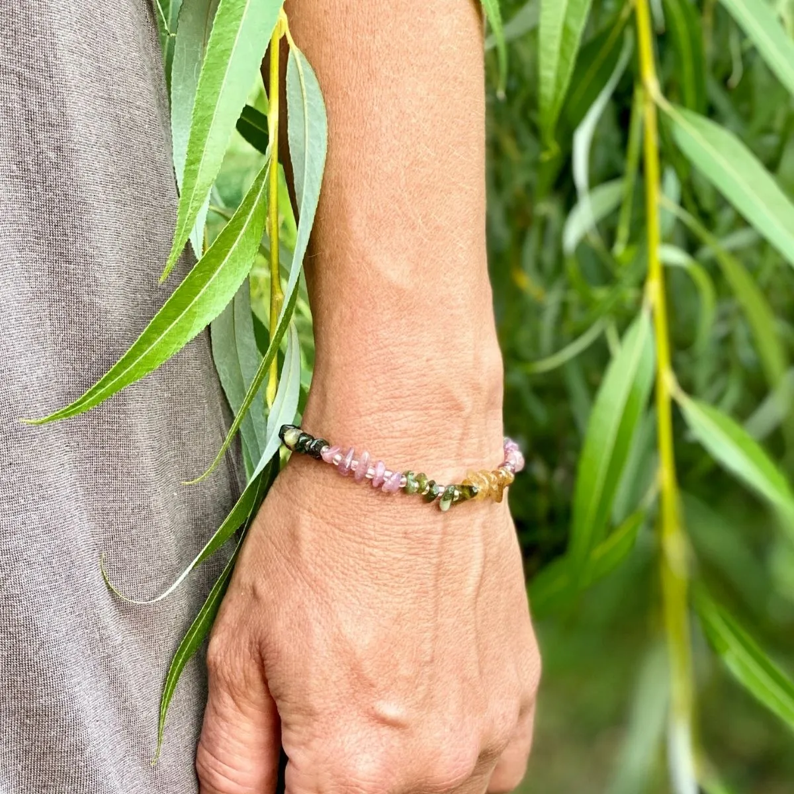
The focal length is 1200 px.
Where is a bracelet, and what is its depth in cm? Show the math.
Position in the image: (407, 480)
Edge pixels: (283, 444), (509, 484)
Apparent size = √((509 - 283)² + (484 - 444)²) = 230 px
Real size ≈ 6.8 cm
Depth = focal length × real size / apparent size = 1200 × 6.8 / 230 = 35.5 cm
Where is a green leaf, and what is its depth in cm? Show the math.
Position in the image: (307, 201)
Edge pixels: (199, 480), (304, 58)
Apparent size = √((304 - 199)² + (480 - 58)²) = 435 px
Real size ≈ 12.3 cm
Depth = focal length × real size / apparent size = 1200 × 12.3 / 435 = 33.9 cm
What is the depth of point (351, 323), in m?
0.356
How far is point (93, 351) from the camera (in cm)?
33.1
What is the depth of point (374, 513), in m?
0.358
